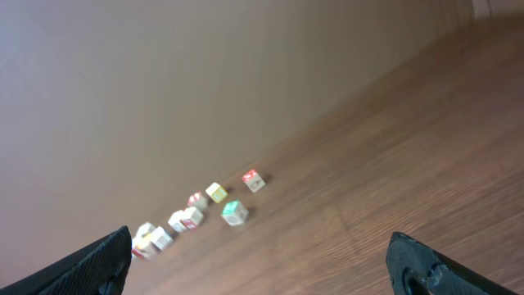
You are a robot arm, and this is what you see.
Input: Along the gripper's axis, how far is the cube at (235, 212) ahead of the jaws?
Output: 291mm
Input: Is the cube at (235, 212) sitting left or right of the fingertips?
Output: Left
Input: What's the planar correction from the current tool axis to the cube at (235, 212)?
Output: Left by 43mm, down by 217mm
